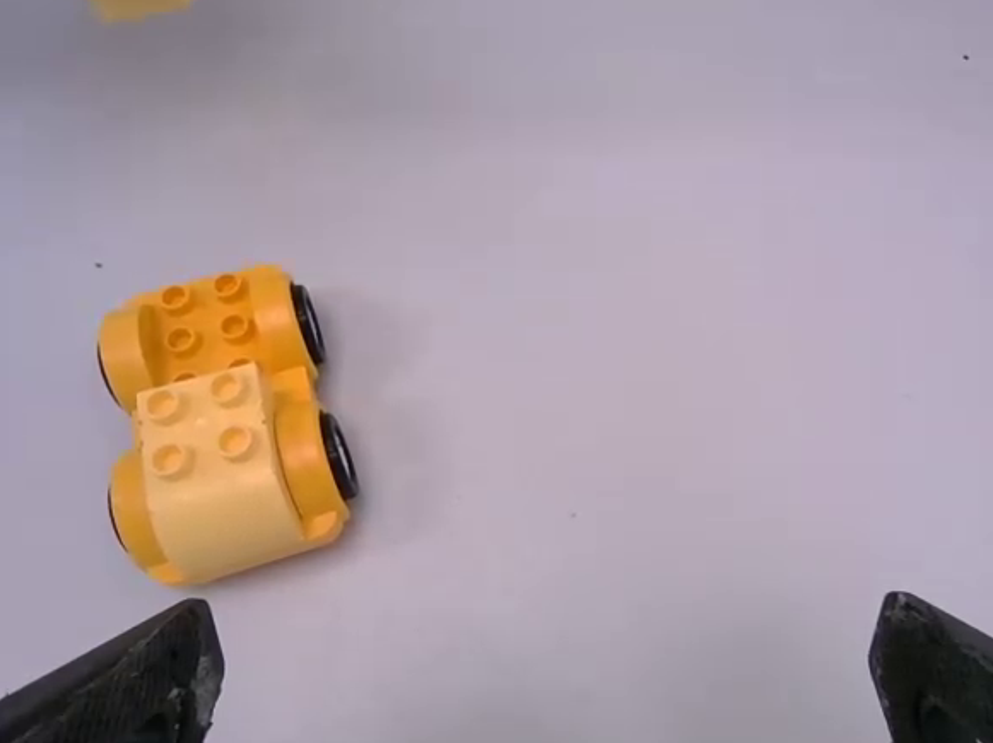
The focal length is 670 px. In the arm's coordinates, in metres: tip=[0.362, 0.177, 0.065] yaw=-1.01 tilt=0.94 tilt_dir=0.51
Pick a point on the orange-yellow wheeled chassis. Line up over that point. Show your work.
Orange-yellow wheeled chassis: at (277, 321)
Spot straight below the gripper: (526, 686)
Gap right in the image ≈ -0.075 m
Gap up in the image ≈ 0.098 m
Image right, in the arm's axes = (cos(yaw), sin(yaw)) = (cos(-1.01), sin(-1.01)) = (0.532, -0.847)
Image up, in the arm's axes = (-sin(yaw), cos(yaw)) = (0.847, 0.532)
Move = gap right * image right + gap up * image up = -0.075 * (0.532, -0.847) + 0.098 * (0.847, 0.532) = (0.043, 0.116) m
Goal = tip + move = (0.362, 0.177) + (0.043, 0.116) = (0.405, 0.293) m
Distance to move = sqrt(0.043^2 + 0.116^2) = 0.124 m
Lined up before the move (within 0.02 m)? 0.124 >= 0.02, so no
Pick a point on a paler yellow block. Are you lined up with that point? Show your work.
Paler yellow block: at (214, 492)
Spot straight below the gripper: (526, 686)
Gap right in the image ≈ -0.079 m
Gap up in the image ≈ 0.043 m
Image right, in the arm's axes = (cos(yaw), sin(yaw)) = (cos(-1.01), sin(-1.01)) = (0.532, -0.847)
Image up, in the arm's axes = (-sin(yaw), cos(yaw)) = (0.847, 0.532)
Move = gap right * image right + gap up * image up = -0.079 * (0.532, -0.847) + 0.043 * (0.847, 0.532) = (-0.006, 0.090) m
Goal = tip + move = (0.362, 0.177) + (-0.006, 0.090) = (0.356, 0.267) m
Distance to move = sqrt((-0.006)^2 + 0.090^2) = 0.090 m
Lined up (within 0.02 m)? 0.090 >= 0.02, so no
